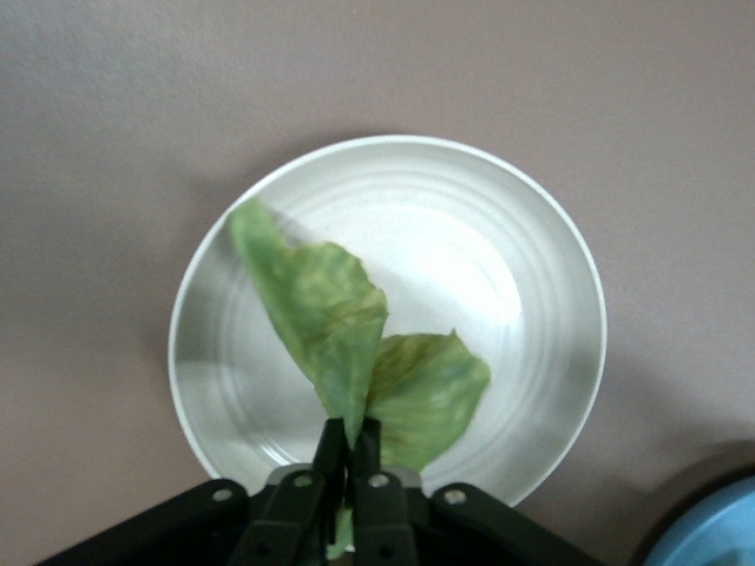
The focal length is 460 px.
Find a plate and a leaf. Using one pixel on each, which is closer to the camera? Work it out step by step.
Plate: at (473, 252), depth ≈ 21.4 cm
Leaf: at (323, 305), depth ≈ 16.9 cm
Compare the depths: 16.9 < 21.4
Closer: leaf
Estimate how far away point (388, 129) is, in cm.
20.6
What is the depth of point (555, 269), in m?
0.212
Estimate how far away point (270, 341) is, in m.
0.210
